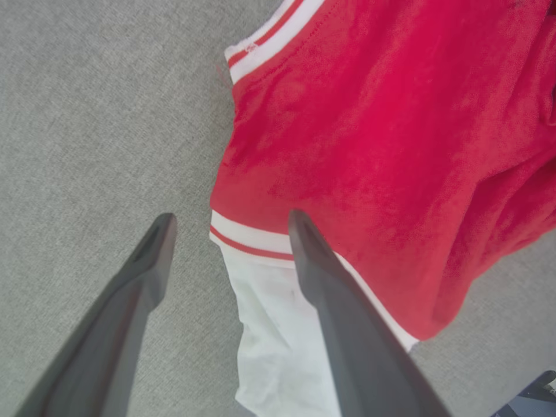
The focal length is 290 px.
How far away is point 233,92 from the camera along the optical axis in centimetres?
14.3

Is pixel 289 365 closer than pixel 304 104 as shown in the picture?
No

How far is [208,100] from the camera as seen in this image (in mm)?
146

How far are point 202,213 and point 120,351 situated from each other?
101 mm

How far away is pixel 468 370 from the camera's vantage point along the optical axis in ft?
0.630

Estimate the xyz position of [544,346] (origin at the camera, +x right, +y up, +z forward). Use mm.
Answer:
(176, -91, 196)

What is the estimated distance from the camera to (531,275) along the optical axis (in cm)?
17.8

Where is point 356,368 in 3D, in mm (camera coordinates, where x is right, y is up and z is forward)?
(17, -34, 63)

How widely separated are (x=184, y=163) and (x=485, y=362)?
22.7cm

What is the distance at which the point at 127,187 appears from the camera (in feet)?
0.502

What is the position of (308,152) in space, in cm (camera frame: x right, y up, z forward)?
(1.6, 2.9, 14.7)

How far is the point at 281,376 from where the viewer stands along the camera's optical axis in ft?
0.573

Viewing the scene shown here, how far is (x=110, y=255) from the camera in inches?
6.30

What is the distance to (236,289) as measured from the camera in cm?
16.2

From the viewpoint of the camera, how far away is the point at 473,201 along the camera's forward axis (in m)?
0.155

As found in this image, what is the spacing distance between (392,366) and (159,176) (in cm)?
13.8

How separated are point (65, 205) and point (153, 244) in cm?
11.5

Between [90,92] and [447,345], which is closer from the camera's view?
[90,92]

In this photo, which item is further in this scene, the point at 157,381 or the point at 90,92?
the point at 157,381

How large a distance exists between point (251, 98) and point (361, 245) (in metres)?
0.095

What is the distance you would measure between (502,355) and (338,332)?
7.51 inches
